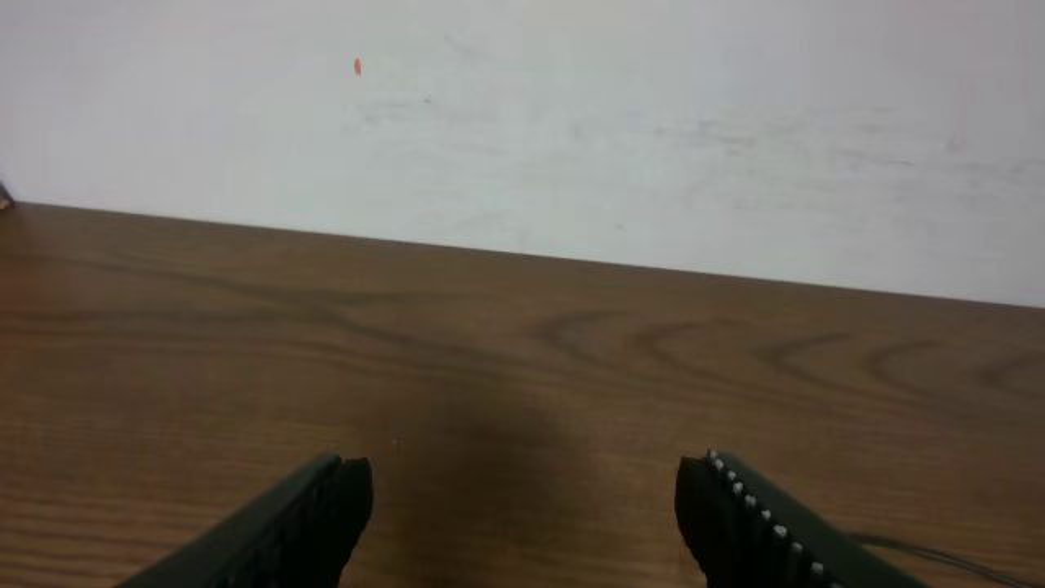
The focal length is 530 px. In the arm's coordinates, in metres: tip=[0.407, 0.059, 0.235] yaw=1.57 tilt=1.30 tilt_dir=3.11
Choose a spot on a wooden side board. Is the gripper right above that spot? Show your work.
Wooden side board: pixel (222, 350)
Where the gripper would land: below the image
Gap right in the image: about -0.217 m
Gap up in the image: about 0.235 m
Image right, in the arm's axes = (cos(yaw), sin(yaw)) = (cos(1.57), sin(1.57)) = (0.001, 1.000)
Image up, in the arm's axes = (-sin(yaw), cos(yaw)) = (-1.000, 0.001)
Move = gap right * image right + gap up * image up = -0.217 * (0.001, 1.000) + 0.235 * (-1.000, 0.001) = (-0.235, -0.217) m
Goal = tip + move = (0.407, 0.059) + (-0.235, -0.217) = (0.172, -0.158) m
Length of the move = sqrt((-0.235)^2 + (-0.217)^2) = 0.320 m
Lined up (within 0.02 m)? 0.320 >= 0.02, so no
